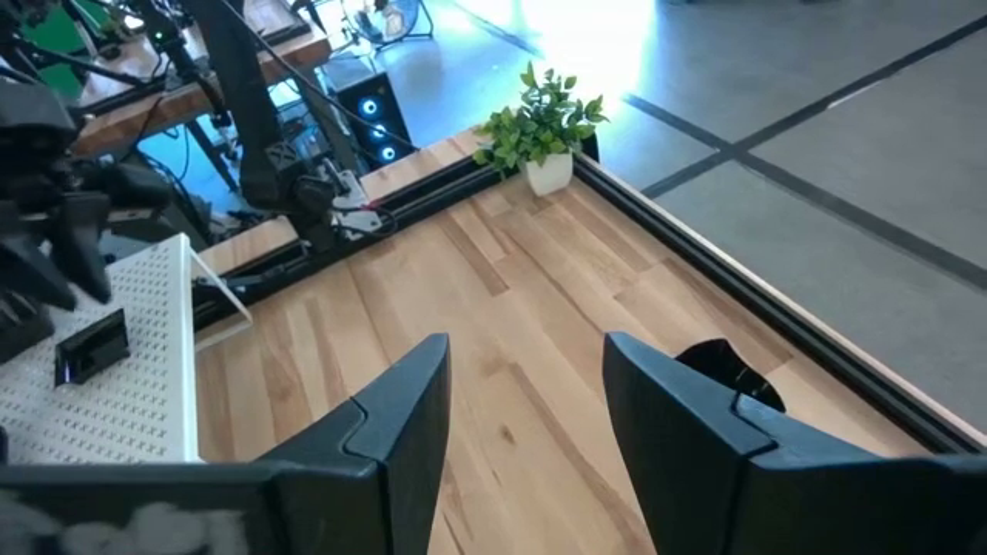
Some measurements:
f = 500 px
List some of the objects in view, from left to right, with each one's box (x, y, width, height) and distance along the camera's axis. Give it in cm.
1. white pegboard: [0, 234, 197, 230], 39.3 cm
2. black plastic part: [54, 308, 76, 79], 44.3 cm
3. potted green plant: [473, 62, 135, 134], 62.7 cm

